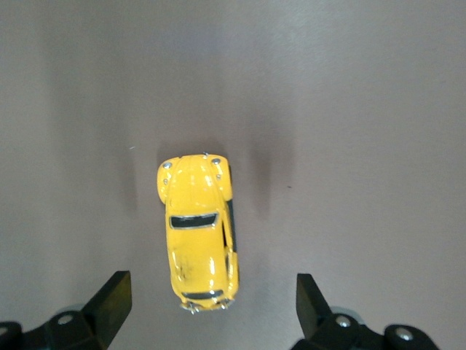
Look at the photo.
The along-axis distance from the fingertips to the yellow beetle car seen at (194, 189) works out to 0.016 m.
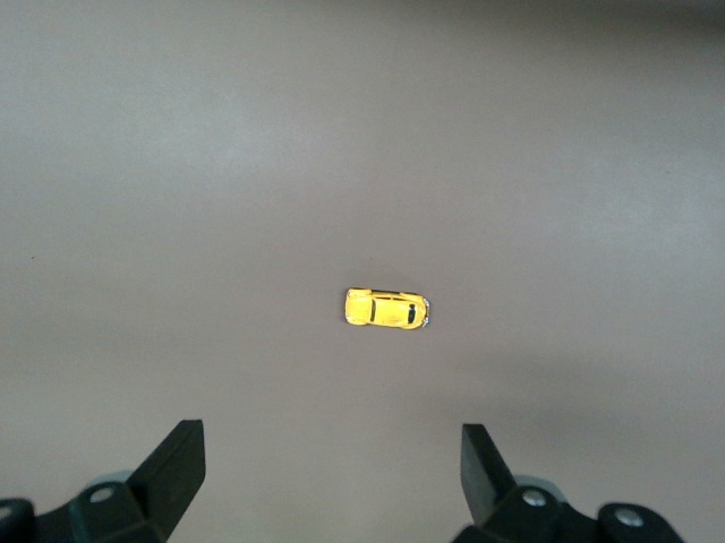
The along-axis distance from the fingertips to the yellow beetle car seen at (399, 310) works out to 0.396 m.
